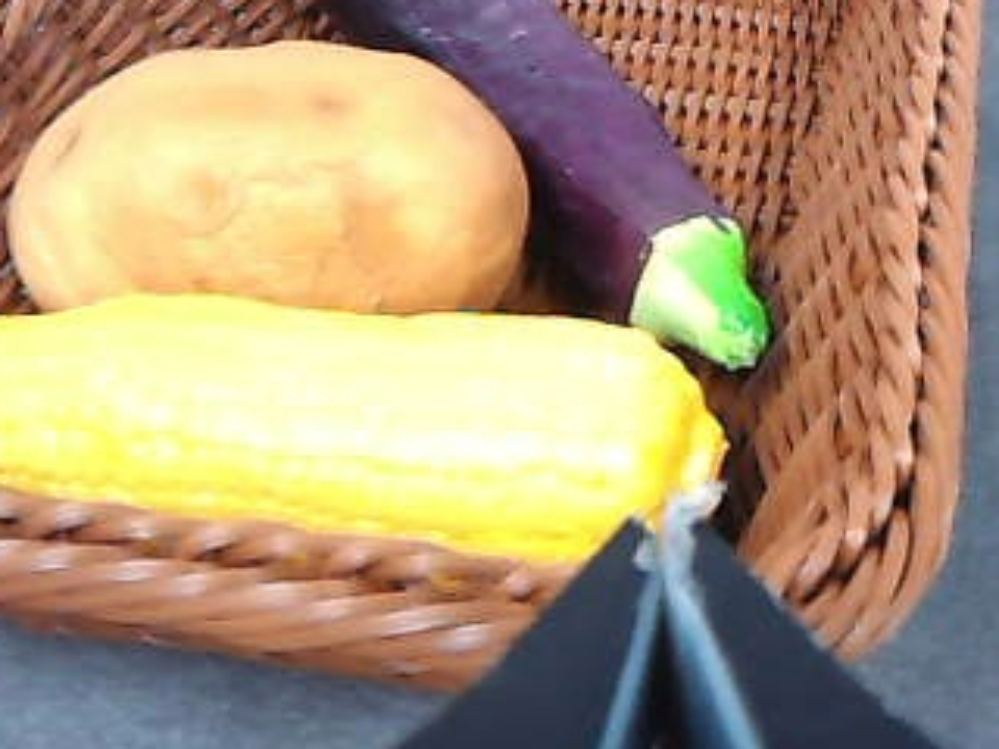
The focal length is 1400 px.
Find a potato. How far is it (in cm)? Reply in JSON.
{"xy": [313, 173], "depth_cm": 23.4}
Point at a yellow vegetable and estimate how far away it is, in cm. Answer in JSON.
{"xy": [501, 435], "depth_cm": 21.0}
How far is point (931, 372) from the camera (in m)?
0.20
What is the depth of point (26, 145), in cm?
27.3
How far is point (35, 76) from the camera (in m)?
0.28
